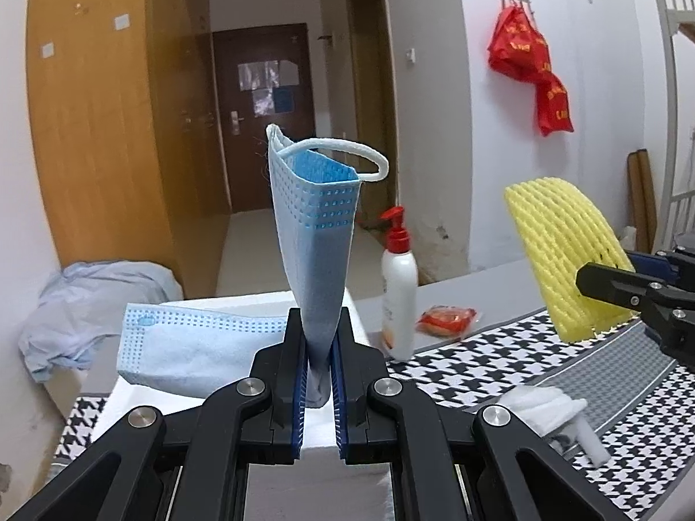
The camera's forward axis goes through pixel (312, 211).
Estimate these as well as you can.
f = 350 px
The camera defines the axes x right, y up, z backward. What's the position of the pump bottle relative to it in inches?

(3.7, -2.5, -15.7)

